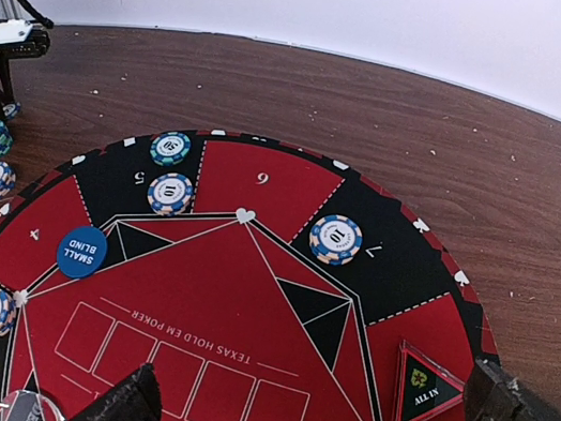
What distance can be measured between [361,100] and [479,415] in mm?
382

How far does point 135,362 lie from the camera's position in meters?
0.227

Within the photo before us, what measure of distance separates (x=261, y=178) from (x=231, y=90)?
14.4cm

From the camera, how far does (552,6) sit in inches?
13.34

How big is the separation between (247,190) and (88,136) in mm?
198

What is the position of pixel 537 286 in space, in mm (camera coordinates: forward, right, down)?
(271, 235, 73)

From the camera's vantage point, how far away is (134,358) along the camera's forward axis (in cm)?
22.8

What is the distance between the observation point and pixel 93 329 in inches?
9.35

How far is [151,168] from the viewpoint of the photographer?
0.330 meters

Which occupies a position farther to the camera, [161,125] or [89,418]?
[161,125]

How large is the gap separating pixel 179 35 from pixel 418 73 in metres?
0.365

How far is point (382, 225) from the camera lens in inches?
11.91

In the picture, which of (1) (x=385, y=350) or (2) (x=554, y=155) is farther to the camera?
(2) (x=554, y=155)

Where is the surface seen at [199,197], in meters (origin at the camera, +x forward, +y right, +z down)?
(0.312, -0.070, -0.011)

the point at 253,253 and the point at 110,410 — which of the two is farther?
the point at 253,253

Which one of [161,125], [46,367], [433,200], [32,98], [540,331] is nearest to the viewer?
[46,367]

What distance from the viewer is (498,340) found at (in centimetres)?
24.2

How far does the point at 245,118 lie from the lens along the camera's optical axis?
381 mm

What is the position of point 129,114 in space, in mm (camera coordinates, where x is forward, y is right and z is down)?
(380, -174, -107)

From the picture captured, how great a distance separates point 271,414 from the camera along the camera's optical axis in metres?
0.212

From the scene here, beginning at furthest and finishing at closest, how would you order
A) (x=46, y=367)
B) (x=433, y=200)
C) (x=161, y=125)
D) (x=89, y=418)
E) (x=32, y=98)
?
(x=32, y=98), (x=161, y=125), (x=433, y=200), (x=46, y=367), (x=89, y=418)

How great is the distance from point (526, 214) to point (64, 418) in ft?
1.472

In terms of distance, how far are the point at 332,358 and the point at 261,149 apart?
205 mm
